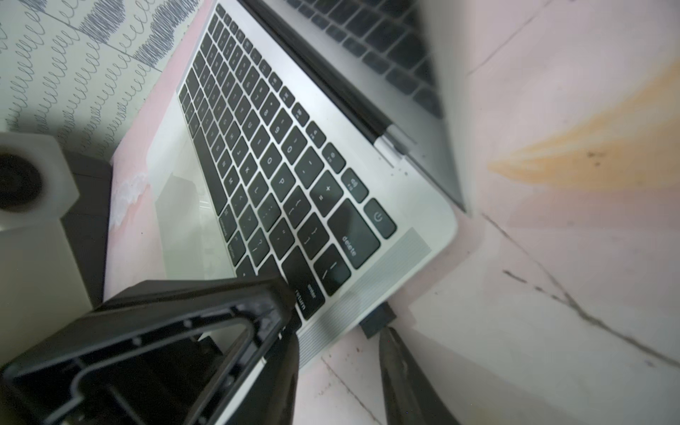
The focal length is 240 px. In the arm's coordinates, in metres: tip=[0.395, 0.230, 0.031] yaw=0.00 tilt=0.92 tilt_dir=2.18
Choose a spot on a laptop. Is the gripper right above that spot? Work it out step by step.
Laptop: pixel (305, 158)
Where the gripper would land: (354, 337)
Error right in the picture ≈ -0.022 m
Error up in the picture ≈ 0.081 m
Picture right, in the arm's axes = (cos(yaw), sin(yaw)) = (cos(0.00), sin(0.00)) = (1.000, 0.000)
Picture up, in the arm's axes = (-sin(yaw), cos(yaw)) = (0.000, 1.000)
Move = error right × picture right + error up × picture up = -0.022 × (1.000, 0.000) + 0.081 × (0.000, 1.000) = (-0.022, 0.081) m
New position = tip + move = (0.395, 0.230) + (-0.022, 0.081) = (0.373, 0.311) m
Length of the move = √((-0.022)² + 0.081²) = 0.084 m
Lined up (within 0.02 m)? 0.084 ≥ 0.02, so no
